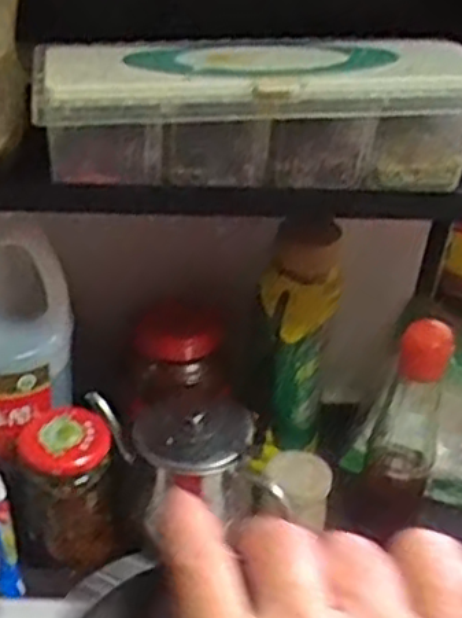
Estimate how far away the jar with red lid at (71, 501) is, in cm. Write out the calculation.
Edges: (64, 407), (72, 574)
Physical size: about 13.4 cm
Size in the image = sqrt((72 - 64)^2 + (574 - 407)^2) = 167 px
Focal length: about 860 px
Depth = focal length * physical size / size in the image = 860 * 13.4 / 167 = 69.0 cm
